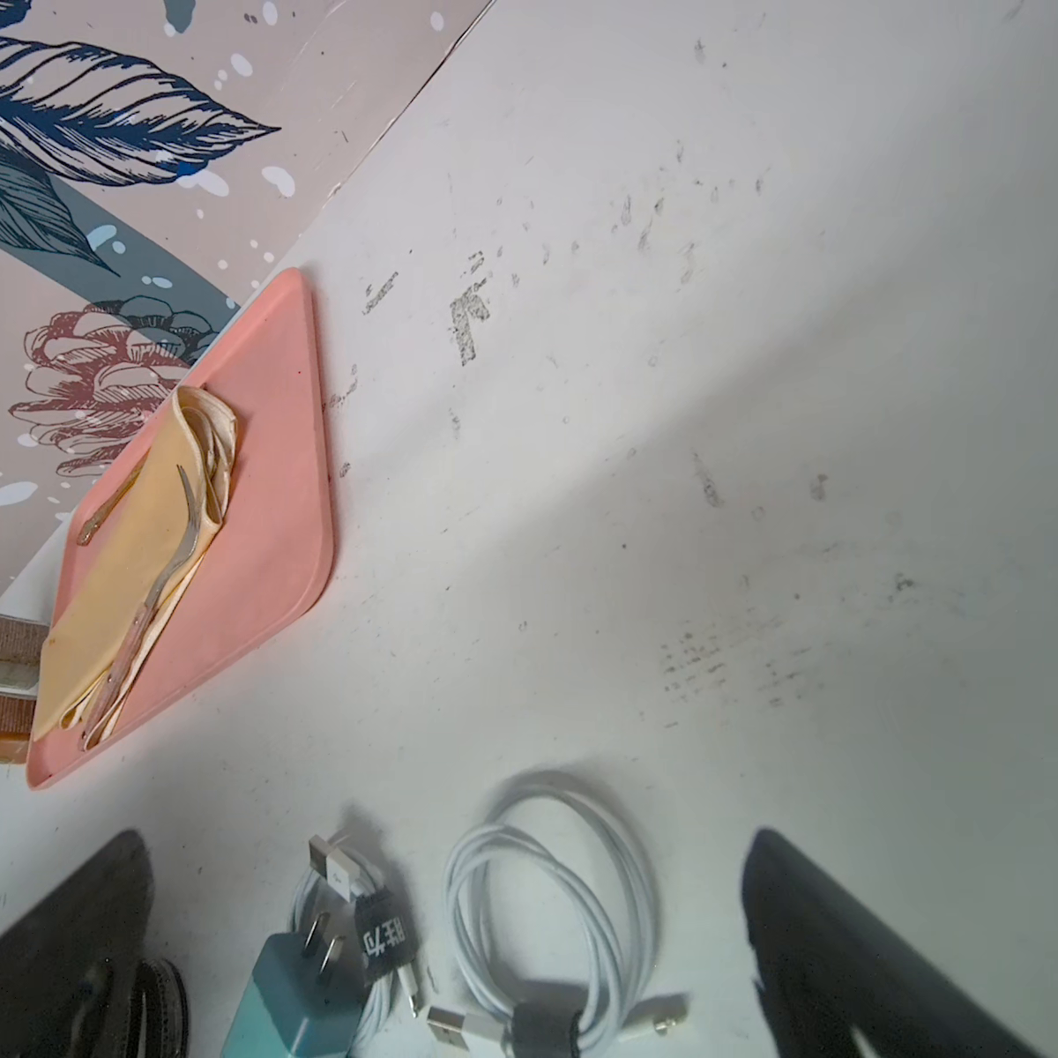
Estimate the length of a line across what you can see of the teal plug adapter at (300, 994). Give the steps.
Physical size ≈ 4.5 cm
Edge pixels: (251, 977), (361, 1015)
Size in the image = sqrt((361 - 251)^2 + (1015 - 977)^2) = 116 px
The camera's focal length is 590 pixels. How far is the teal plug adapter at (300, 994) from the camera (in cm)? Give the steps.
Distance from the camera = focal length * physical size / size in the image = 590 * 4.5 / 116 = 22.9 cm
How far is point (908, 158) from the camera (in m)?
0.192
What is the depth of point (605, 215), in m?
0.271
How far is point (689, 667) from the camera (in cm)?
19.0
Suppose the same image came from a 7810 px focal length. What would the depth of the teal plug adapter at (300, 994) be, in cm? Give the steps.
Distance from the camera = focal length * physical size / size in the image = 7810 * 4.5 / 116 = 303.0 cm
